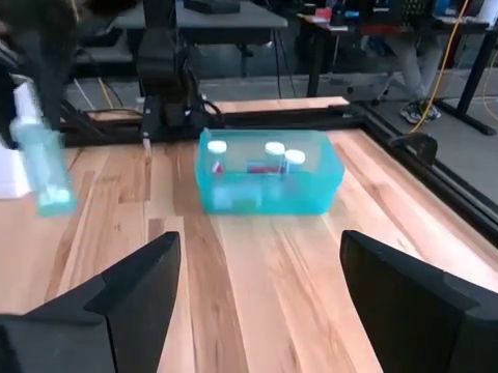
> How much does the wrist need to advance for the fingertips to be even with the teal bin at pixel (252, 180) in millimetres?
About 283 mm
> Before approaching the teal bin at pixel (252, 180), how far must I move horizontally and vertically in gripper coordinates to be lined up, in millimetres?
Right by 12 mm / down by 79 mm
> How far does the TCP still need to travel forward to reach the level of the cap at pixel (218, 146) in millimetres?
About 353 mm
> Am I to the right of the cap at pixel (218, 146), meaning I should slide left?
Yep
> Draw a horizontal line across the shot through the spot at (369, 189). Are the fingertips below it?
Yep
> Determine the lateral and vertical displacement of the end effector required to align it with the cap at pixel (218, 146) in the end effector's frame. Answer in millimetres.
Left by 31 mm / down by 54 mm
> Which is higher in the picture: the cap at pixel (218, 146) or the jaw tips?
The cap at pixel (218, 146)
